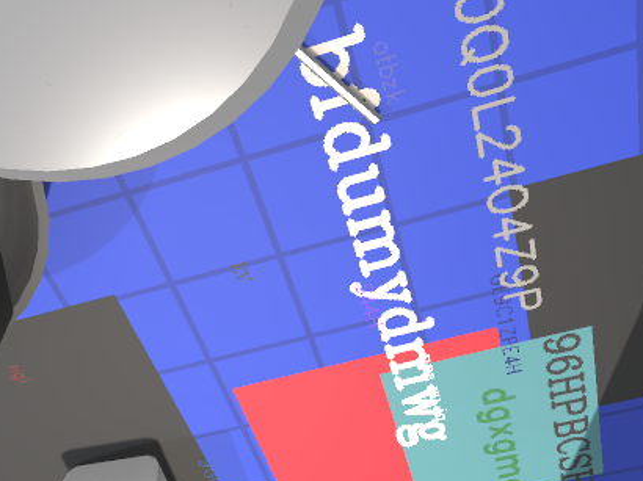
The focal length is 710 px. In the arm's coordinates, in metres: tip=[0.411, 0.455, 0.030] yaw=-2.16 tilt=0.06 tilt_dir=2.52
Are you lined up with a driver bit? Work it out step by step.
Driver bit: pixel (337, 85)
Going straight down, the gripper lands at: (292, 67)
Error right in the picture ≈ 0.012 m
Error up in the picture ≈ -0.004 m
Picture right, in the arm's axes = (cos(yaw), sin(yaw)) = (cos(-2.16), sin(-2.16)) = (-0.556, -0.831)
Picture up, in the arm's axes = (-sin(yaw), cos(yaw)) = (0.831, -0.556)
Move = error right × picture right + error up × picture up = 0.012 × (-0.556, -0.831) + (-0.004) × (0.831, -0.556) = (-0.010, -0.008) m
Goal = tip + move = (0.411, 0.455) + (-0.010, -0.008) = (0.401, 0.447) m
Length of the move = √((-0.010)² + (-0.008)²) = 0.013 m
Lined up (within 0.02 m)? 0.013 < 0.02, so yes
